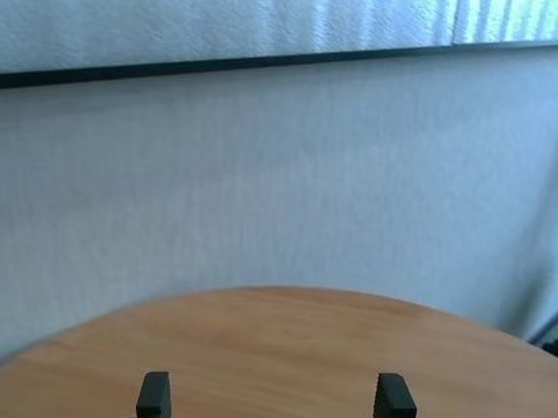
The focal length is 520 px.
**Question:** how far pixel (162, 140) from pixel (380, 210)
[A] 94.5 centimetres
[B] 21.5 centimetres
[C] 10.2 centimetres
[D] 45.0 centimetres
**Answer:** [D]

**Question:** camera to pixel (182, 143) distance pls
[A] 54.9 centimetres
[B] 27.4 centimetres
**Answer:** [A]

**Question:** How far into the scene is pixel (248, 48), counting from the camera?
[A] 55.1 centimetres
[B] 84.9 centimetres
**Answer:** [A]

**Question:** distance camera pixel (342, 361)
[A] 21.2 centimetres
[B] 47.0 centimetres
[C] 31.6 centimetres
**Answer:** [B]

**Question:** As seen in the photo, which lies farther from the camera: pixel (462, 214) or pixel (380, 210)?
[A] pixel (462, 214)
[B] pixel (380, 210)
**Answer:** [A]

